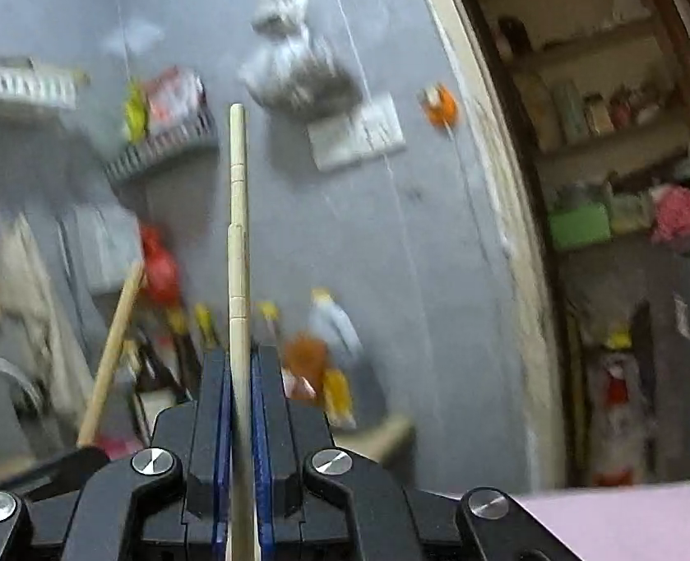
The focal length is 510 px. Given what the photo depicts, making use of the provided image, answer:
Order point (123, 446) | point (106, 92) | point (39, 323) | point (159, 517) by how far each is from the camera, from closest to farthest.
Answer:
1. point (159, 517)
2. point (39, 323)
3. point (123, 446)
4. point (106, 92)

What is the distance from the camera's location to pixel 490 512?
7.4cm

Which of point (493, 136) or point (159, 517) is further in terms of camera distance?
point (493, 136)

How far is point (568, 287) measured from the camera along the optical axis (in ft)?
6.243

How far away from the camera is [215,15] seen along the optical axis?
960mm

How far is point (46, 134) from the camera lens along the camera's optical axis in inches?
34.41

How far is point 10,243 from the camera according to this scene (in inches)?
30.15

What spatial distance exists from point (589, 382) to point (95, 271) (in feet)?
5.558

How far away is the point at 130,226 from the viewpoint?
3.161 ft

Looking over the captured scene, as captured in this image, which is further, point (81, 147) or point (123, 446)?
point (81, 147)

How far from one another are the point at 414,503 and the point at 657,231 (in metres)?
1.880

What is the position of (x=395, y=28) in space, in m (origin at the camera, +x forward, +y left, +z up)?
(0.808, -0.106, 0.432)

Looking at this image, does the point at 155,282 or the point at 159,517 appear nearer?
the point at 159,517

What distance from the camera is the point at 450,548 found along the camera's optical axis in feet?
0.238

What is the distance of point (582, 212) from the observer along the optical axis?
1.750 meters

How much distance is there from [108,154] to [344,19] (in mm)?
600

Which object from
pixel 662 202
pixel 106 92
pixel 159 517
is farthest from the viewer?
pixel 662 202

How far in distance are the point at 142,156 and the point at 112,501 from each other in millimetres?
1008

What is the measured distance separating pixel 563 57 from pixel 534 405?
5.279ft

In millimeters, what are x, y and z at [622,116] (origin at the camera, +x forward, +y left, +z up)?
(1743, -1156, 604)

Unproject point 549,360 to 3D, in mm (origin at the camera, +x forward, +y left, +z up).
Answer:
(797, -349, -137)

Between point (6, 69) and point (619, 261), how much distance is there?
6.728 feet

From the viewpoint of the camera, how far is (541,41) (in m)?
1.845
